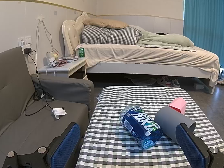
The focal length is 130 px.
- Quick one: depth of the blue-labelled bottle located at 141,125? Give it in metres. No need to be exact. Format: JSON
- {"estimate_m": 0.27}
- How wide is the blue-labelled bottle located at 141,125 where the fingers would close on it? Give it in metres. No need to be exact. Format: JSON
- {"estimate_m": 0.06}
